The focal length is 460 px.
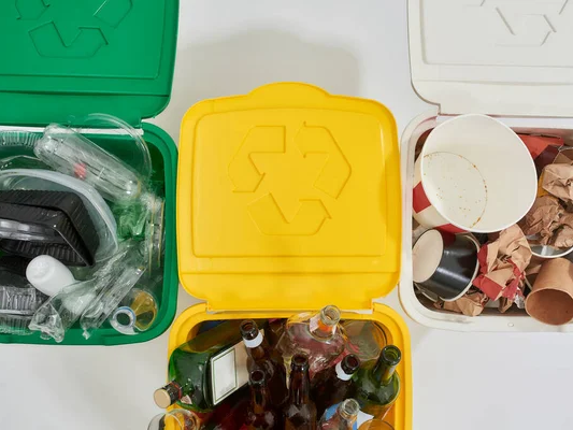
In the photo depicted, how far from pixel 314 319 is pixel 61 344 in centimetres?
51

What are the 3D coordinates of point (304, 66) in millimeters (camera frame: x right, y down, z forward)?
(44, -363, 1119)

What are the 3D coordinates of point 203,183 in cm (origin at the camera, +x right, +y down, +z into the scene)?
(-16, -6, 86)

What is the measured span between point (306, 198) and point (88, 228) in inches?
15.9

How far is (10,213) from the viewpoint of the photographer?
76 cm

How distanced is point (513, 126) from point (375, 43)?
0.39 metres

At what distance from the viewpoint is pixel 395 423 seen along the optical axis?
2.69ft

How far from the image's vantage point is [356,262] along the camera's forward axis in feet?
2.83

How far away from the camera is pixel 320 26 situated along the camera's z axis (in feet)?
3.76

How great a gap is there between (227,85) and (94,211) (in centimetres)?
45

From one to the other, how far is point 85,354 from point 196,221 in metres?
0.42

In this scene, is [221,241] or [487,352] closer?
[221,241]

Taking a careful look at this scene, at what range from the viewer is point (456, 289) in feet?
2.94

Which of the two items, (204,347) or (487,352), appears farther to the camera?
(487,352)

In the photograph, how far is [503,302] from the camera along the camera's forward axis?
0.94m

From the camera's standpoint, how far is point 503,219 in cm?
92

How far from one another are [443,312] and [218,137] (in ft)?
1.83

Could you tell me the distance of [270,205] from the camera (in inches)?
33.8

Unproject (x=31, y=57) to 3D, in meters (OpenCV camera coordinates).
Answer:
(-0.52, -0.32, 0.92)

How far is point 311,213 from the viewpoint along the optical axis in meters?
0.86
